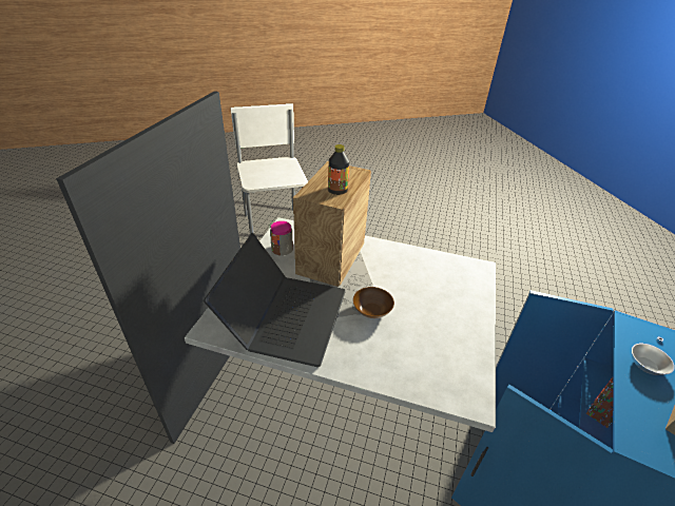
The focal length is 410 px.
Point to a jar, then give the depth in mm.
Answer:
(282,238), 1564 mm

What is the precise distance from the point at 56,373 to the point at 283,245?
1.449 meters

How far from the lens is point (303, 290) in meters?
1.452

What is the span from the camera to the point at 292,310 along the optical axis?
1374 mm

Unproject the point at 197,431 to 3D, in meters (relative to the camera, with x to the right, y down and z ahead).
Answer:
(-0.633, 0.810, 1.863)

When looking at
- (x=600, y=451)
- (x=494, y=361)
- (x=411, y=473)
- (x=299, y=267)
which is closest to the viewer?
(x=600, y=451)

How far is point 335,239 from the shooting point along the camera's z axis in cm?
136.7

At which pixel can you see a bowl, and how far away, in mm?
(373,302), 1431 mm

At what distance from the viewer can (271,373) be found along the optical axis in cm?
211.8

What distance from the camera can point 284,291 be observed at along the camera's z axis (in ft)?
4.741

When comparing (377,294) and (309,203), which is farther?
(377,294)

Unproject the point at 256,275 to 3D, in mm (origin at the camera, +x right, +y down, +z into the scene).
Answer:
(-268, 75, 1369)

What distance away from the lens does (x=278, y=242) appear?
1.576 m

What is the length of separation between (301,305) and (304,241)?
0.714ft

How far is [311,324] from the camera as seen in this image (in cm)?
133.1

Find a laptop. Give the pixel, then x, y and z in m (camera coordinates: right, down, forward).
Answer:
[274,308], at (-0.211, 0.186, 1.380)

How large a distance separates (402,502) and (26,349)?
6.685 ft

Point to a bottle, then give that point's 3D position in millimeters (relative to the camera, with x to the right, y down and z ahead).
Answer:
(338,171), at (2, -259, 1302)

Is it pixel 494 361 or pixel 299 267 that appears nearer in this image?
pixel 494 361

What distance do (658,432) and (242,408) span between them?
159.2 centimetres

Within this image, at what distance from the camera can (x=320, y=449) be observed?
182.0 cm
